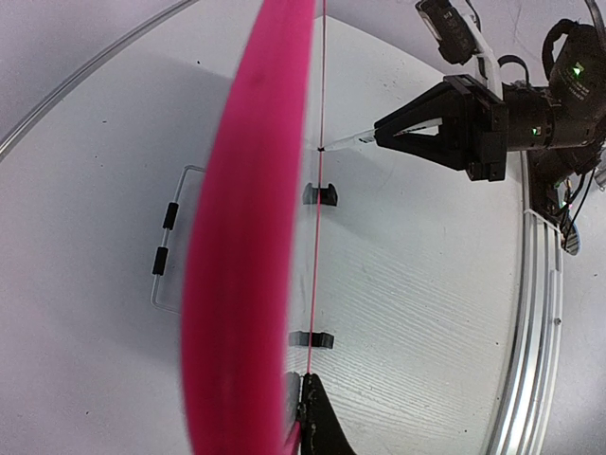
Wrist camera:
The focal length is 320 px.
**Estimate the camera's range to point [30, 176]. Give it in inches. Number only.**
11.8

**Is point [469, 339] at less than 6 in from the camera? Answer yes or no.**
no

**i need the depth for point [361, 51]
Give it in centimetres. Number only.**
52.5

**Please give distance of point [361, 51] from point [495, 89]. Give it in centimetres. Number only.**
39.1

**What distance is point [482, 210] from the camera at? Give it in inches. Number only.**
16.3

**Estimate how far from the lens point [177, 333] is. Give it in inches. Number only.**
10.6

